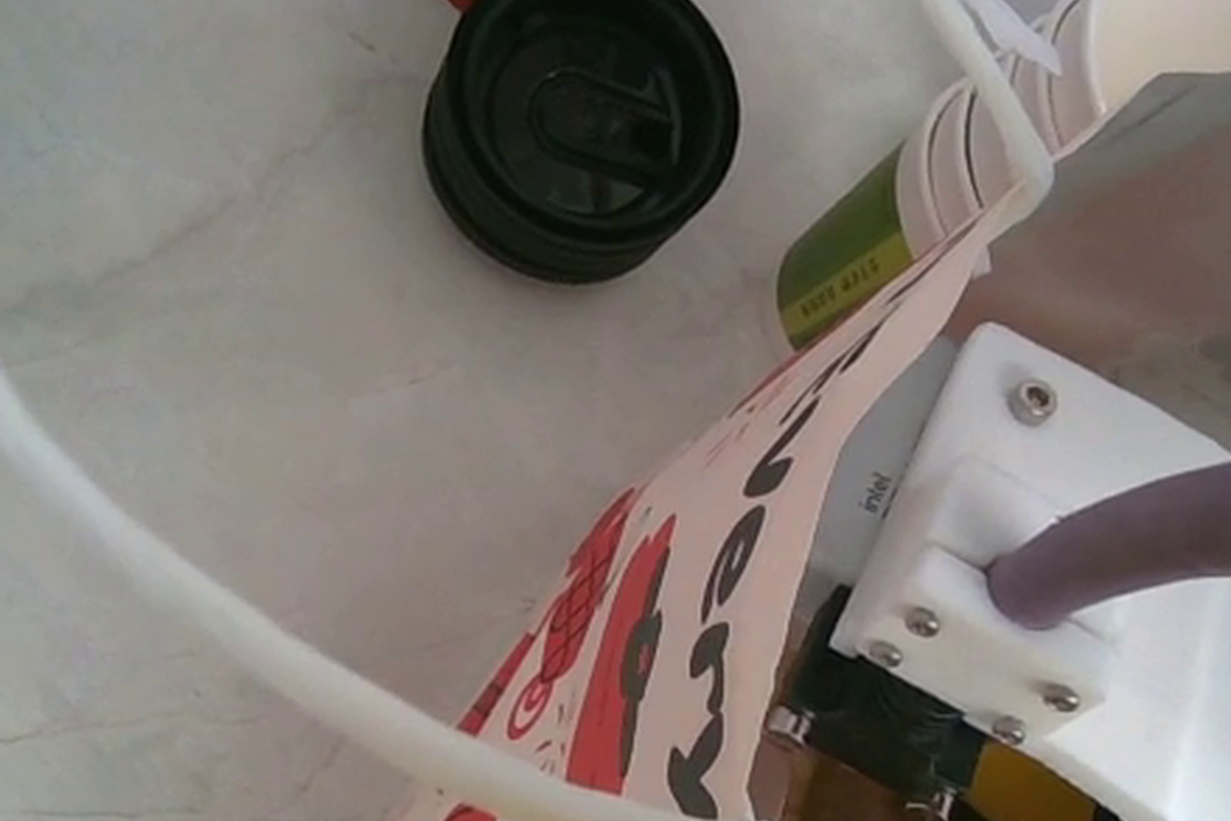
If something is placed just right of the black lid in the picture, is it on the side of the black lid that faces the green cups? yes
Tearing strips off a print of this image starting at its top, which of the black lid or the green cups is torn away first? the black lid
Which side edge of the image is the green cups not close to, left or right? left
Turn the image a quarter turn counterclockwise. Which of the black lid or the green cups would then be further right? the green cups
